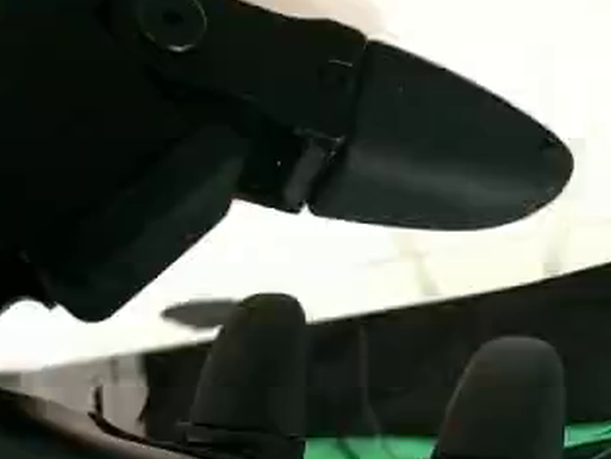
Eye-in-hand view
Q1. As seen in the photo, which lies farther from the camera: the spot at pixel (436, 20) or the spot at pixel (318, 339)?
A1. The spot at pixel (318, 339).

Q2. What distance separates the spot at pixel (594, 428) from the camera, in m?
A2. 0.80 metres.

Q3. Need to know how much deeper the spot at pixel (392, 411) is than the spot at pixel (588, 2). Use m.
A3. 0.61 metres.

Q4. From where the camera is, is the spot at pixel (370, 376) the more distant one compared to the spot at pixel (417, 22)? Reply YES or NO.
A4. YES.

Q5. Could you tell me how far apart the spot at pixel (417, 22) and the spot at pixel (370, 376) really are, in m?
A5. 0.66 metres.

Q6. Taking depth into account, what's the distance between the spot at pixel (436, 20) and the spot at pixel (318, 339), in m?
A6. 0.67 metres.

